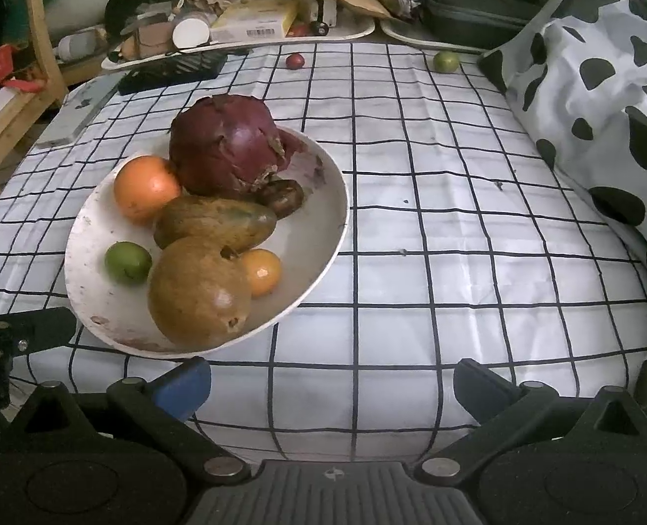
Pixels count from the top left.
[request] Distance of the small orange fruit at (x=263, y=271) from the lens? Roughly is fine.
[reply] 0.21 m
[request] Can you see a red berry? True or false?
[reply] true
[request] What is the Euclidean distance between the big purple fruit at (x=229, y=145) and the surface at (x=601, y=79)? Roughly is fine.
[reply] 0.38 m
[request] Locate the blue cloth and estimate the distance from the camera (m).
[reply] This photo doesn't show any blue cloth.
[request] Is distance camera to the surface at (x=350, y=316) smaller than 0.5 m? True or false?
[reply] true
